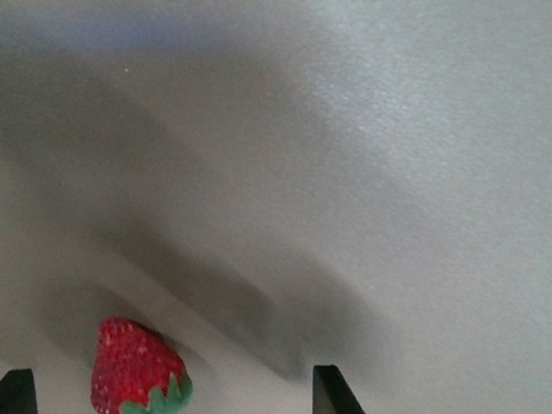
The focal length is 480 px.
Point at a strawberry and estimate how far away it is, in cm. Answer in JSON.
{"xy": [143, 386], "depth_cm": 14.7}
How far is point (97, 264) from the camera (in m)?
0.15
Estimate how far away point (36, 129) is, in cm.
14.1
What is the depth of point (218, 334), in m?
0.16
